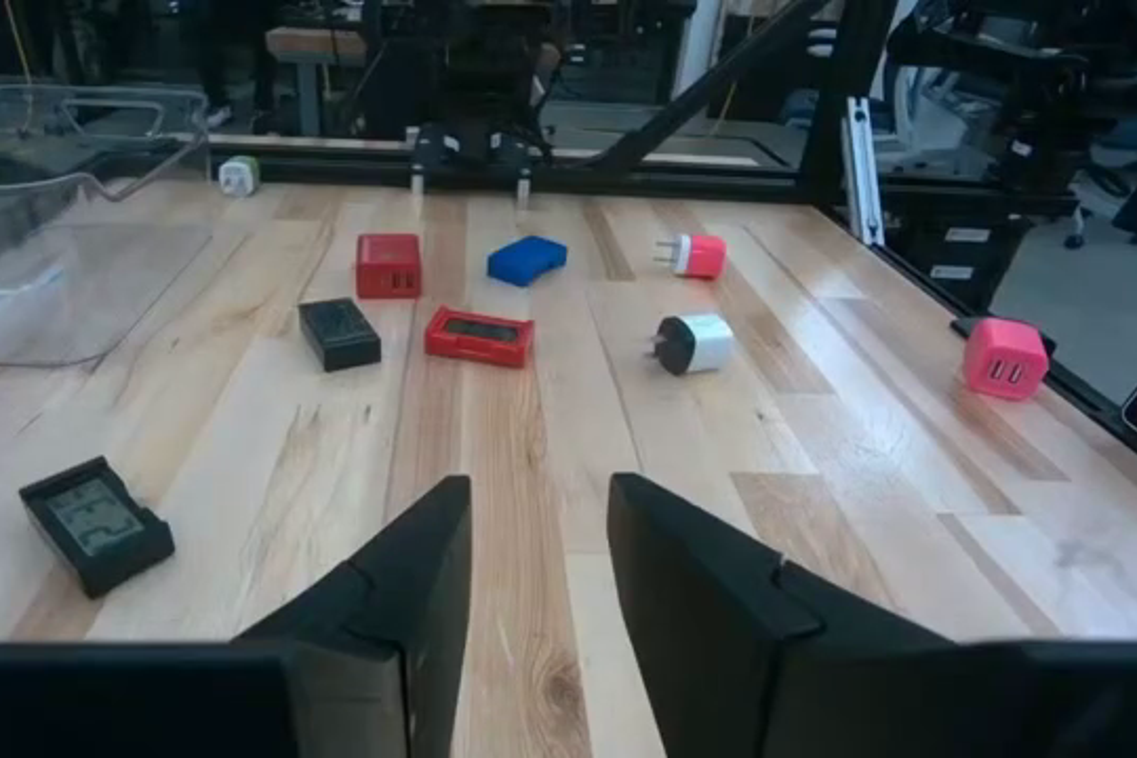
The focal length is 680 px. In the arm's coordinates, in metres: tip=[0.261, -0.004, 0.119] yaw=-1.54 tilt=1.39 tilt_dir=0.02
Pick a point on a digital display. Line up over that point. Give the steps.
Digital display: pixel (95, 516)
Going straight down, the gripper lands: below the image
Gap right in the image ~ -0.165 m
Gap up in the image ~ 0.127 m
Image right, in the arm's axes = (cos(yaw), sin(yaw)) = (cos(-1.54), sin(-1.54)) = (0.031, -1.000)
Image up, in the arm's axes = (-sin(yaw), cos(yaw)) = (1.000, 0.031)
Move = gap right * image right + gap up * image up = -0.165 * (0.031, -1.000) + 0.127 * (1.000, 0.031) = (0.122, 0.169) m
Goal = tip + move = (0.261, -0.004) + (0.122, 0.169) = (0.383, 0.165) m
Length of the move = sqrt(0.122**2 + 0.169**2) = 0.208 m
Lined up before moving (within 0.02 m)? 0.208 >= 0.02, so no
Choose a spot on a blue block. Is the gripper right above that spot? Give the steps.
Blue block: pixel (531, 255)
Going straight down, the gripper lands: below the image
Gap right in the image ~ 0.029 m
Gap up in the image ~ 0.419 m
Image right, in the arm's axes = (cos(yaw), sin(yaw)) = (cos(-1.54), sin(-1.54)) = (0.031, -1.000)
Image up, in the arm's axes = (-sin(yaw), cos(yaw)) = (1.000, 0.031)
Move = gap right * image right + gap up * image up = 0.029 * (0.031, -1.000) + 0.419 * (1.000, 0.031) = (0.420, -0.016) m
Goal = tip + move = (0.261, -0.004) + (0.420, -0.016) = (0.681, -0.020) m
Length of the move = sqrt(0.420**2 + (-0.016)**2) = 0.420 m
Lined up (within 0.02 m)? 0.420 >= 0.02, so no
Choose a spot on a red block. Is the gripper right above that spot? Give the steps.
Red block: pixel (386, 251)
Going straight down, the gripper lands: below the image
Gap right in the image ~ -0.078 m
Gap up in the image ~ 0.386 m
Image right, in the arm's axes = (cos(yaw), sin(yaw)) = (cos(-1.54), sin(-1.54)) = (0.031, -1.000)
Image up, in the arm's axes = (-sin(yaw), cos(yaw)) = (1.000, 0.031)
Move = gap right * image right + gap up * image up = -0.078 * (0.031, -1.000) + 0.386 * (1.000, 0.031) = (0.384, 0.090) m
Goal = tip + move = (0.261, -0.004) + (0.384, 0.090) = (0.645, 0.086) m
Length of the move = sqrt(0.384**2 + 0.090**2) = 0.394 m
Lined up (within 0.02 m)? 0.394 >= 0.02, so no
